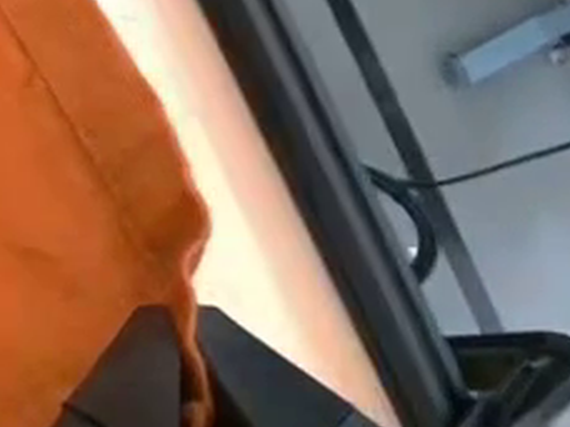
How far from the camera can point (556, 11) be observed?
6.315ft

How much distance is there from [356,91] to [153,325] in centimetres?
156.8

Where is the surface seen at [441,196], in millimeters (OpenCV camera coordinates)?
(299, -36, 1736)

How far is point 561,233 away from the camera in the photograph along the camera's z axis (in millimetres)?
1999

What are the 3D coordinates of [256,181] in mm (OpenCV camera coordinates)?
(-11, -11, 291)

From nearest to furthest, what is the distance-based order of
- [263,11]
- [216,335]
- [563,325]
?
[216,335] < [263,11] < [563,325]

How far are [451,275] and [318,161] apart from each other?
1456mm

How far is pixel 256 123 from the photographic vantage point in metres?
0.296

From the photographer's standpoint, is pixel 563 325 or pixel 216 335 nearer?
pixel 216 335

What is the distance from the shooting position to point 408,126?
67.52 inches

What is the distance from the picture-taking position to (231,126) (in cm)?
28.8

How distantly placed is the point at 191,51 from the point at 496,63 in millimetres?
1675

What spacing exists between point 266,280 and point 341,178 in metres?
0.044

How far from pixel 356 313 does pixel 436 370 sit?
0.034m

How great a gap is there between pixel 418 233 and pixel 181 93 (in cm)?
101.5

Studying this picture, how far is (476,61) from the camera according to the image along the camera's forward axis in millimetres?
1837

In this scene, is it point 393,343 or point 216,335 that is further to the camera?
point 393,343

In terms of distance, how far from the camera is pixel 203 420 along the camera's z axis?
0.087 metres

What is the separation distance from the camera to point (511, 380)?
0.324 m

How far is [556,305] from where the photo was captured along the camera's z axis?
1933mm

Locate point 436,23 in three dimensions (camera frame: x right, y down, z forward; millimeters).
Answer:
(310, -407, 1842)

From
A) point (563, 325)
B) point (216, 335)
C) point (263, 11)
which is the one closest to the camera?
point (216, 335)
